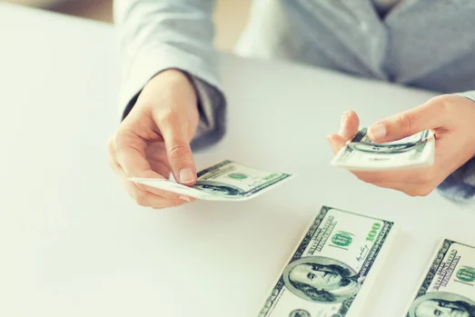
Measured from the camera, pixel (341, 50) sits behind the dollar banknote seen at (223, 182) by 0.229 meters.
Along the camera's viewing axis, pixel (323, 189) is 0.948 meters out.
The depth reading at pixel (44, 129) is 1.030 meters.
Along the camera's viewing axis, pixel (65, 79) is 1.116 meters out.
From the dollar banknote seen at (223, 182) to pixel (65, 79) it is 0.304 meters.
